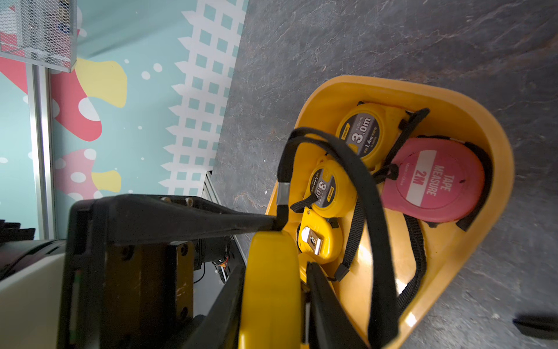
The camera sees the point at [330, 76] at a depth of 27.0 centimetres.
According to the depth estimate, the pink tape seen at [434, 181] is 14.2 centimetres from the camera.
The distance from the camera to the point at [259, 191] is 40.2 centimetres.
